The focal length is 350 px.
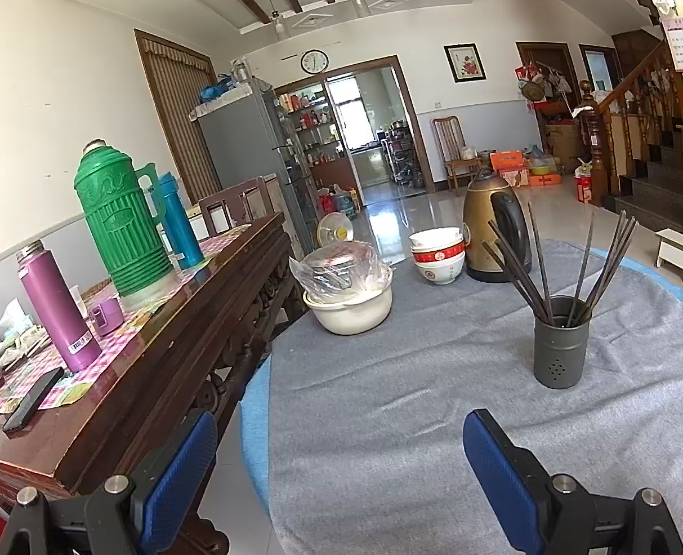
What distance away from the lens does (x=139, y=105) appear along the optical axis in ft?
6.42

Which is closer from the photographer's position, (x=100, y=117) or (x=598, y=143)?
(x=100, y=117)

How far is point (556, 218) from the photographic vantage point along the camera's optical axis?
2.61 meters

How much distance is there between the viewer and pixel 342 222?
2809mm

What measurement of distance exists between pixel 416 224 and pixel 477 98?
2394 mm

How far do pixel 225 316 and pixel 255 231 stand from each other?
328mm

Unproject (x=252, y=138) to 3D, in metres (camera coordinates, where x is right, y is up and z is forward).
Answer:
(-0.765, 1.230, 2.796)

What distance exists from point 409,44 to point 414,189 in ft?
7.10

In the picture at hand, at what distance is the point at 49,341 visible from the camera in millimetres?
561

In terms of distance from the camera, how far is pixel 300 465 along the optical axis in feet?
1.30

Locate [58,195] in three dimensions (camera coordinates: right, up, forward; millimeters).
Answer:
(-1316, 439, 1188)

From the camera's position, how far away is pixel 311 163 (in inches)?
177.67

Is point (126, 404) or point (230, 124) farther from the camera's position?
point (230, 124)

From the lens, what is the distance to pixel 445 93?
4.14 metres

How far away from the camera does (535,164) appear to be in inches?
147.51

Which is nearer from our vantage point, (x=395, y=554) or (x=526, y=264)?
(x=395, y=554)

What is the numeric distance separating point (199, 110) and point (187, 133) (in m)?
0.30

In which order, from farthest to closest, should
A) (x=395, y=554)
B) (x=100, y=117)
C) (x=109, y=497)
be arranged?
(x=100, y=117)
(x=395, y=554)
(x=109, y=497)

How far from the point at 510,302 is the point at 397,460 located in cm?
39.1

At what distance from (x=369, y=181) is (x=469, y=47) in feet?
8.47

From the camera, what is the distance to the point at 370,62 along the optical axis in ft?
13.20

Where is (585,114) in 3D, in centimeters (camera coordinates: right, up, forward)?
(217.6, 155.5, 229.7)

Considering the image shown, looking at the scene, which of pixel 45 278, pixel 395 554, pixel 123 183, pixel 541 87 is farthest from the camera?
pixel 541 87
